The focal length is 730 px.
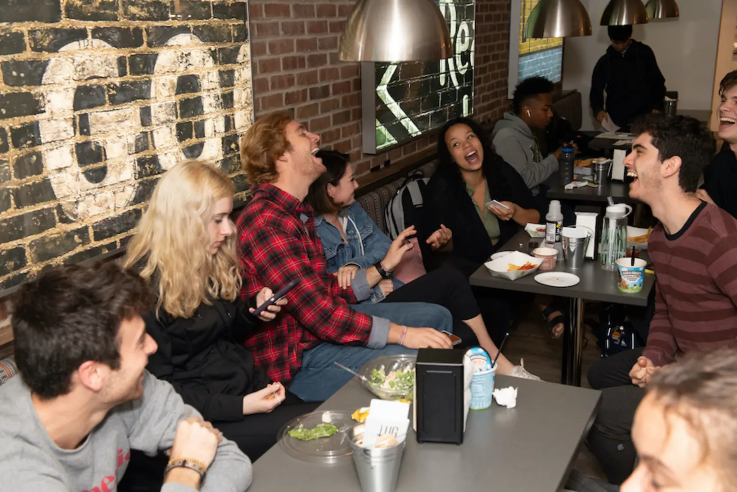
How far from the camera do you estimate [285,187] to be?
2.83m

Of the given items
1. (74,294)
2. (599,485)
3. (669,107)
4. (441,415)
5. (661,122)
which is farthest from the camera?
(669,107)

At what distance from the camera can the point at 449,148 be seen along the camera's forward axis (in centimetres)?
400

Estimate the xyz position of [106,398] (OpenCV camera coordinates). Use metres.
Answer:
(-0.53, 0.31, 1.48)

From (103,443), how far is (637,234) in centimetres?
255

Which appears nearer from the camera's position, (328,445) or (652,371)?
(328,445)

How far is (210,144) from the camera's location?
2908mm

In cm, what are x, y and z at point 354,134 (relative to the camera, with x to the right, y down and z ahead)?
(-8, -62, 409)

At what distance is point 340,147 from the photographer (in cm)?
396

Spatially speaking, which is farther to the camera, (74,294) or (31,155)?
(31,155)

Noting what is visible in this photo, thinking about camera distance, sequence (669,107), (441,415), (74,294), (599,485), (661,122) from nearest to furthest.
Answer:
(74,294), (441,415), (599,485), (661,122), (669,107)

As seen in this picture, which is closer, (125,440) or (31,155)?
(125,440)

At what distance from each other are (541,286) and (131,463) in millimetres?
1640

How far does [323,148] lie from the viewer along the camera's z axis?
3811mm

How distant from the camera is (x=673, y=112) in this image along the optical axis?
6.39 metres

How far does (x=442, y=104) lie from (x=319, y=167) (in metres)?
2.37

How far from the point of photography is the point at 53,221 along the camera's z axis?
2.28 m

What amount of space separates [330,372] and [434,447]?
0.96 meters

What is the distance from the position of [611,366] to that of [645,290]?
12.6 inches

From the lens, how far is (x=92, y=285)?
1.46 meters

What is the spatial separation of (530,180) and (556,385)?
2.83 meters

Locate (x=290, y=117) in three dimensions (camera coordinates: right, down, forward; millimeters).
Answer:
(-321, -528, 3010)

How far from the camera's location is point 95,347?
142cm
